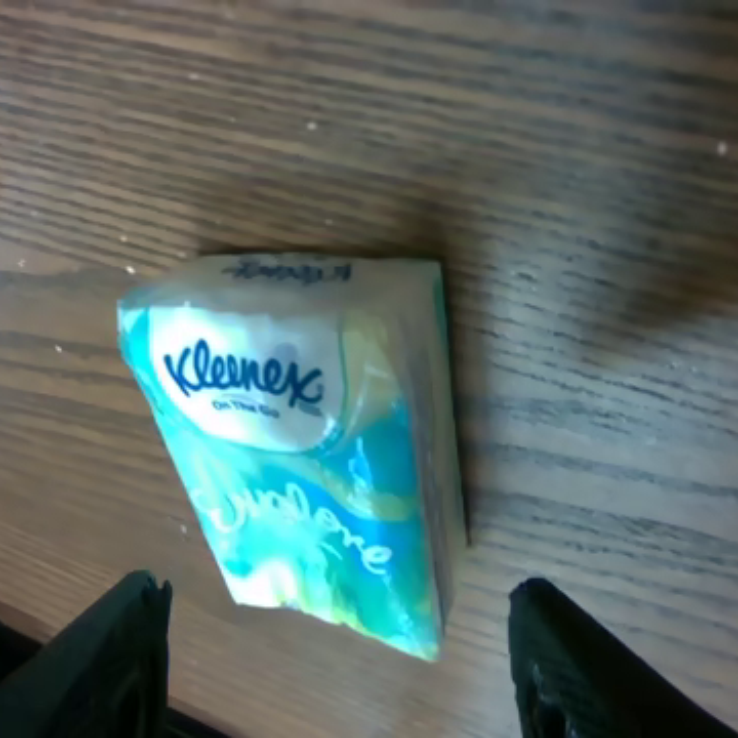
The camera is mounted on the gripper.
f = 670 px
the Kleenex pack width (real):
5.1 cm
